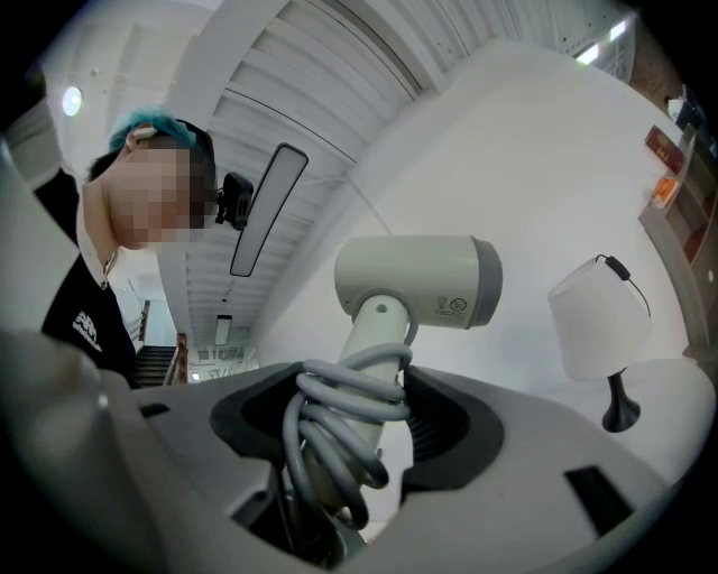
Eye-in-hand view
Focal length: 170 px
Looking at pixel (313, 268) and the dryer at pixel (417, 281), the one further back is pixel (313, 268).
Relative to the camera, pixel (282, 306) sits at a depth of 1965 mm.
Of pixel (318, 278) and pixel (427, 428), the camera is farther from pixel (318, 278).
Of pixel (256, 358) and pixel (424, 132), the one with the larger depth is pixel (256, 358).
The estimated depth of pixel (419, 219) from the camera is 857 mm.
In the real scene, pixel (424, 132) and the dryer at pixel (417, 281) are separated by 1286 mm, point to point.
